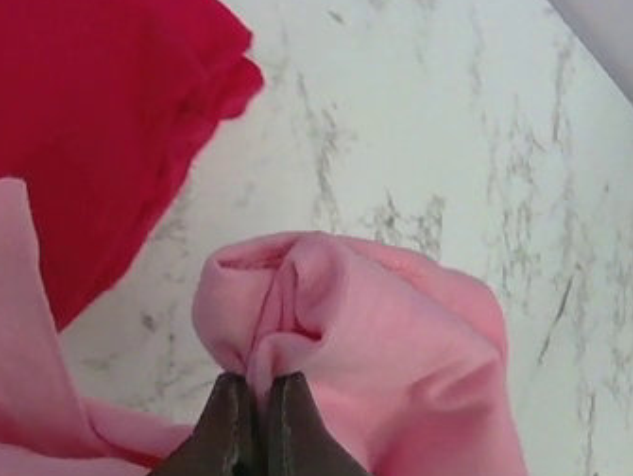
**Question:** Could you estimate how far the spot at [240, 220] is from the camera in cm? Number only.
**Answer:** 46.3

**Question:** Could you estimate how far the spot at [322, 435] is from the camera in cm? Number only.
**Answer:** 10.4

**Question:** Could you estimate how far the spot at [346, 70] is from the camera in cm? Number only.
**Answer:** 52.2

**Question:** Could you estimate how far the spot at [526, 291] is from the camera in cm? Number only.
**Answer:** 60.0

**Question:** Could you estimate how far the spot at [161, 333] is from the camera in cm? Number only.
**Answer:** 42.5

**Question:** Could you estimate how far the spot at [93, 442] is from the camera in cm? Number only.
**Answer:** 15.6

